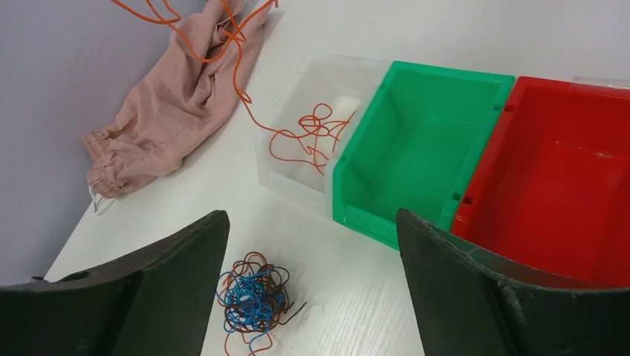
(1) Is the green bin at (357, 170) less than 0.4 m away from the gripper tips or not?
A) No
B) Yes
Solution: B
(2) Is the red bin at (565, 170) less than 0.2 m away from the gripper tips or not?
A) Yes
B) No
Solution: B
